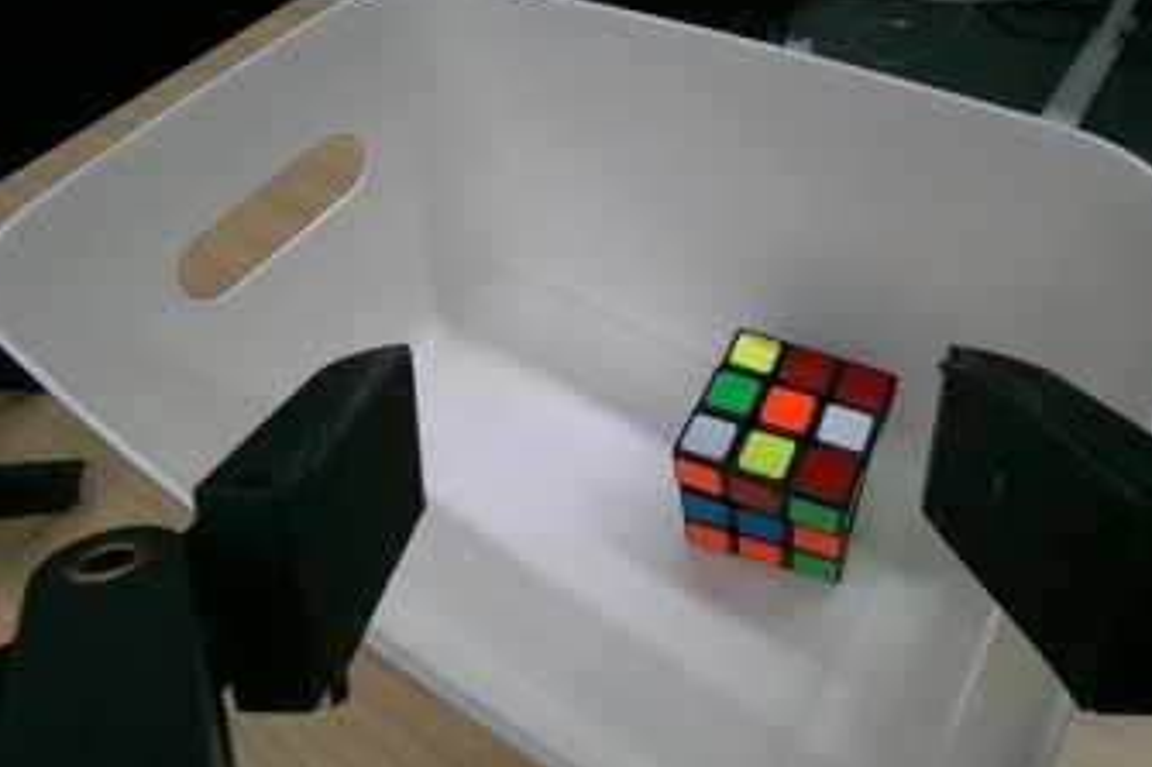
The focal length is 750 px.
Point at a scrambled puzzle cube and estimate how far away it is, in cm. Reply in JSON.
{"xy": [775, 445], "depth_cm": 23.2}
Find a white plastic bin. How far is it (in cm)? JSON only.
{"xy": [648, 187], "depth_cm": 27.6}
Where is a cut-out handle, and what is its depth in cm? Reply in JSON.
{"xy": [314, 184], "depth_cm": 43.3}
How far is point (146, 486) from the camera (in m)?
0.320
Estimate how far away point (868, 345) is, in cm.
26.5
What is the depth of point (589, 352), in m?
0.333
